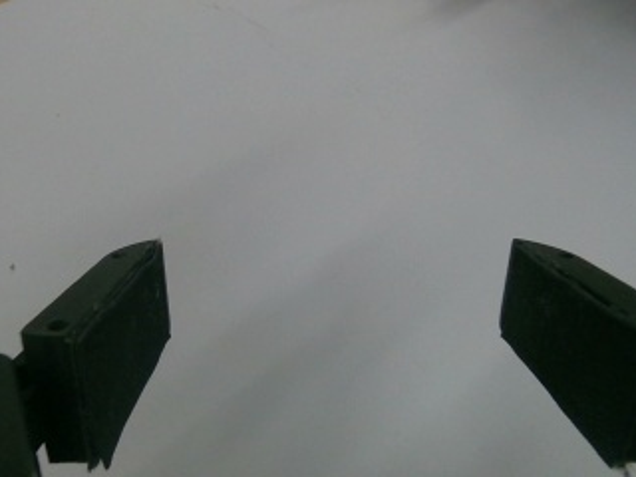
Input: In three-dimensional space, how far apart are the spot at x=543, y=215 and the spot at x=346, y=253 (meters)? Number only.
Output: 0.095
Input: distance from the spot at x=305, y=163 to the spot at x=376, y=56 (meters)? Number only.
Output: 0.095
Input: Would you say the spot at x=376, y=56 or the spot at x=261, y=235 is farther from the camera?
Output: spot at x=376, y=56
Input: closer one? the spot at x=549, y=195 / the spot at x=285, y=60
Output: spot at x=549, y=195
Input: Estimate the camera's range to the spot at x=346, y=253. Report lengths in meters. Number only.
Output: 0.193
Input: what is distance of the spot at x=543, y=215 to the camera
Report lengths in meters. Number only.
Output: 0.207
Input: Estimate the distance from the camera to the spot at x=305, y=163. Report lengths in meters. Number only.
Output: 0.219
